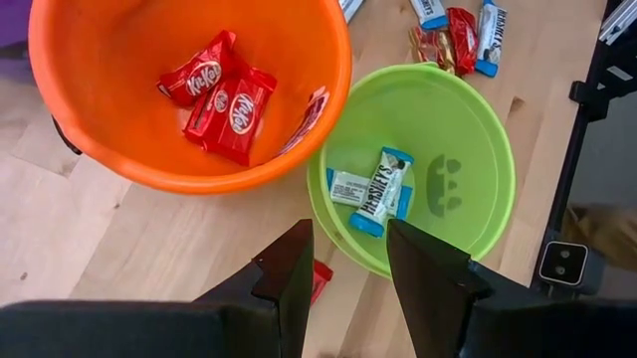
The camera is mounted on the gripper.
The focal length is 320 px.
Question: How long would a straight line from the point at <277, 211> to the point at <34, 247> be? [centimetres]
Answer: Close to 20.1 centimetres.

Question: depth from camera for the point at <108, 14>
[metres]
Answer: It's about 0.199 metres away.

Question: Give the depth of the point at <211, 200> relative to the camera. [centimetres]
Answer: Approximately 29.6 centimetres.

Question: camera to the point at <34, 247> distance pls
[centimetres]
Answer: 26.2 centimetres, roughly.

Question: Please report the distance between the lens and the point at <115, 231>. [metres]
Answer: Somewhere near 0.276 metres.

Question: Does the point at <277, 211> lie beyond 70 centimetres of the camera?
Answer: no

